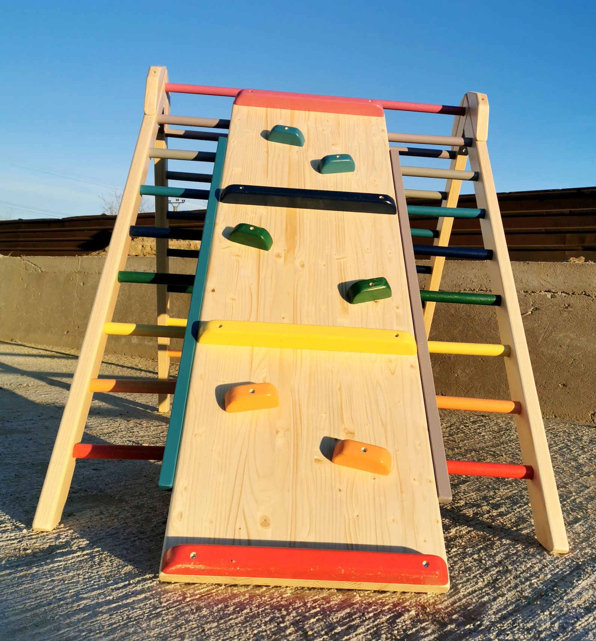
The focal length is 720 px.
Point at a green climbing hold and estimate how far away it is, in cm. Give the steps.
Pixel: (368, 290)
Endpoints: (345, 295), (390, 287)
Span in pixels = √((390 - 345)² + (295 - 287)²) = 46 px
Actual span ≈ 9.2 cm
Distance from the camera = focal length × actual span / span in pixels = 720 × 9.2 / 46 = 144.0 cm
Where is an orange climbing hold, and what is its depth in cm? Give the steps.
Pixel: (362, 456)
Endpoints: (333, 449), (390, 463)
Span in pixels = √((390 - 333)² + (463 - 449)²) = 59 px
Actual span ≈ 10.0 cm
Distance from the camera = focal length × actual span / span in pixels = 720 × 10.0 / 59 = 122.0 cm
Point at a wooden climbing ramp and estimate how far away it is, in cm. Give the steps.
Pixel: (306, 343)
Endpoints: (291, 94), (322, 586)
Span in pixels = √((322 - 291)² + (586 - 94)²) = 493 px
Actual span ≈ 95.8 cm
Distance from the camera = focal length × actual span / span in pixels = 720 × 95.8 / 493 = 139.9 cm
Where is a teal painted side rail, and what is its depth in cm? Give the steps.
Pixel: (192, 330)
Endpoints: (164, 489), (223, 138)
Span in pixels = √((223 - 164)² + (489 - 138)²) = 356 px
Actual span ≈ 67.3 cm
Distance from the camera = focal length × actual span / span in pixels = 720 × 67.3 / 356 = 136.1 cm
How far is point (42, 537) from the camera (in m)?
1.293
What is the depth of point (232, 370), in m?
1.335
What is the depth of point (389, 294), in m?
1.460
